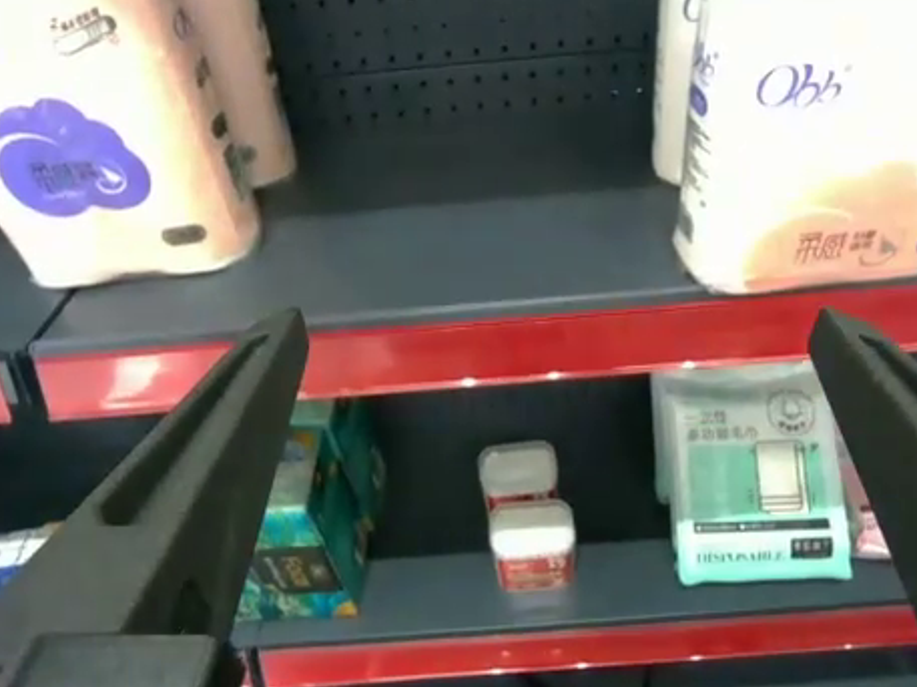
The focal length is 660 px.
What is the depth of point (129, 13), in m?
0.34
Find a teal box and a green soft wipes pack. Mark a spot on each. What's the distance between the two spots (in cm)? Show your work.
Teal box: pixel (306, 577), depth: about 60.5 cm
Green soft wipes pack: pixel (757, 487), depth: about 66.0 cm
Gap in the image plane: about 44.3 cm
Depth gap = 66.0 - 60.5 = 5.5 cm
Distance = sqrt(gap in the image plane^2 + depth gap^2) = sqrt(44.3^2 + 5.5^2) = 44.6 cm
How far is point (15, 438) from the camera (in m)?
0.83
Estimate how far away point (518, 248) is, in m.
0.43
